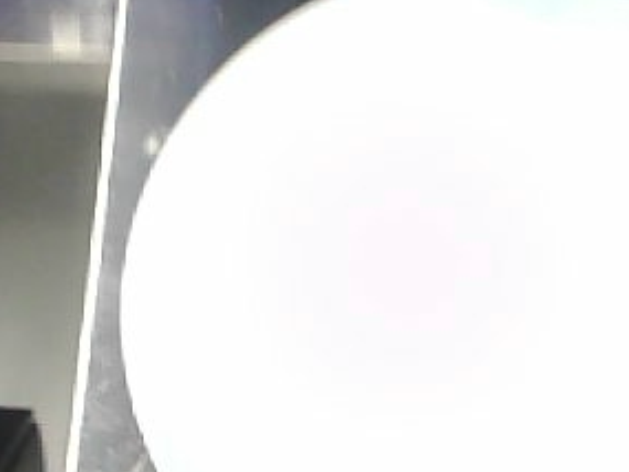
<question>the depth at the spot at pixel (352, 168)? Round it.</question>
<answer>31 centimeters</answer>
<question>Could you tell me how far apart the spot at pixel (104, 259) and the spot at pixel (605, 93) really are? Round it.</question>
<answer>15 centimeters</answer>
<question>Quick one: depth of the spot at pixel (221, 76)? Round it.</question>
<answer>29 centimeters</answer>
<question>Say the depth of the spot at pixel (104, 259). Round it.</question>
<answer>30 centimeters</answer>
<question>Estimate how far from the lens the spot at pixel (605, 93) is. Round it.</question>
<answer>31 centimeters</answer>
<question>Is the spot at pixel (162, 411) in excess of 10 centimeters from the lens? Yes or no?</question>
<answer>yes</answer>
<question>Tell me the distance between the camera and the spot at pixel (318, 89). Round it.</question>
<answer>31 centimeters</answer>
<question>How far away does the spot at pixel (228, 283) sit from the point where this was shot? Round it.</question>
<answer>30 centimeters</answer>
